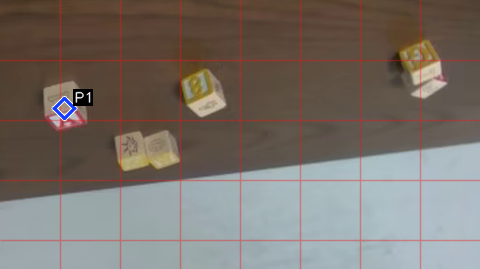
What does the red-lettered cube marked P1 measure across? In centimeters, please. 3.4
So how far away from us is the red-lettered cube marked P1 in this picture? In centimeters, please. 37.4
